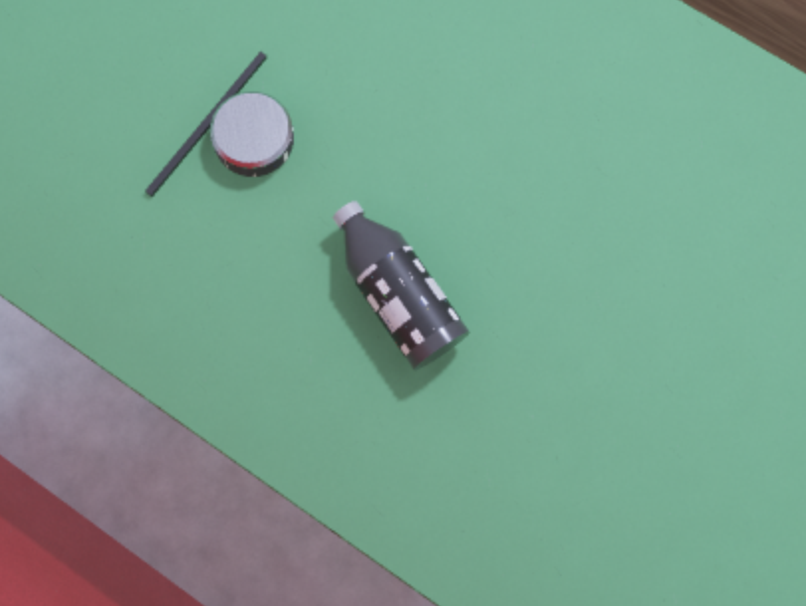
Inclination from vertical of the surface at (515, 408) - 90 deg
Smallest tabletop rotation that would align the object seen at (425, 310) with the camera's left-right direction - 56 deg
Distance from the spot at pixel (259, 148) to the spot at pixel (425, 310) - 24.5 centimeters
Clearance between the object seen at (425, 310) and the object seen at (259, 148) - 8.7 centimeters
